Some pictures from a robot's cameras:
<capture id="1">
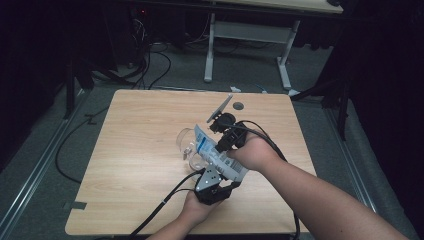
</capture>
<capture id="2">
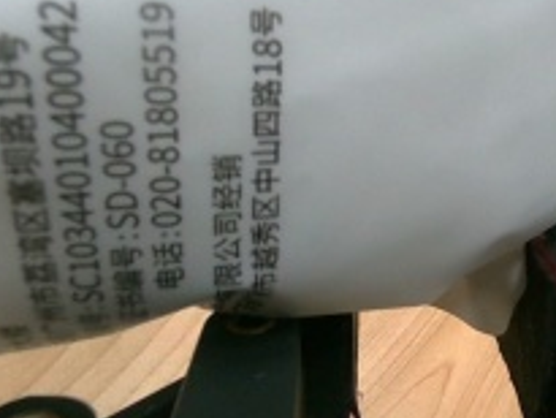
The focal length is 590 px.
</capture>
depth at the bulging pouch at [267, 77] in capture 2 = 5.4 centimetres
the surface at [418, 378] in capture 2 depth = 20.7 centimetres
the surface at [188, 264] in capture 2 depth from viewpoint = 6.3 centimetres
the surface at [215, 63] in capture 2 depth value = 5.3 centimetres
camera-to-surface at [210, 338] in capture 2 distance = 7.1 centimetres
